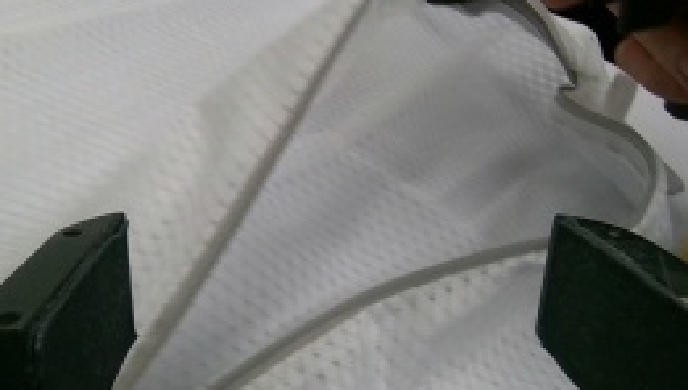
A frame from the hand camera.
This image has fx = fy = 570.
Is it the spot at (365, 375) or the spot at (141, 67) that's farther from the camera?
Answer: The spot at (141, 67)
I'd like to know which is nearer the camera: the spot at (496, 96) or the spot at (449, 375).
Answer: The spot at (449, 375)
distance from camera to the spot at (383, 259)? In mm, please.
Answer: 236 mm
What distance is the spot at (286, 378) from the camera at? In mm, please.
Answer: 182 mm
What is the depth value of the spot at (531, 214)? In mm, please.
Answer: 288 mm
